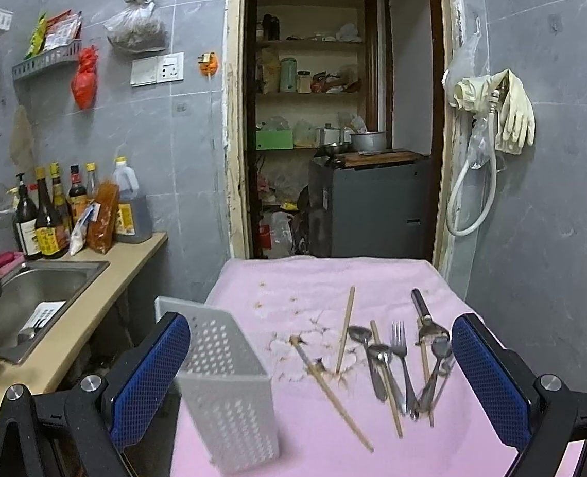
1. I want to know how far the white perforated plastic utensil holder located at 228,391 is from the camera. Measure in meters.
The camera is 0.222 m from the white perforated plastic utensil holder located at 228,391.
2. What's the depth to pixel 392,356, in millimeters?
Estimated at 431 mm.
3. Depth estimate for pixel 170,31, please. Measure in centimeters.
74.9 cm.
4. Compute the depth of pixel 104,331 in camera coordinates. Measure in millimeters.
Maybe 901 mm.
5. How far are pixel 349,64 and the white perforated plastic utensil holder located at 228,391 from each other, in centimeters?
I'd say 233.8 cm.
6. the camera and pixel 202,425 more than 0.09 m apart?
Yes.
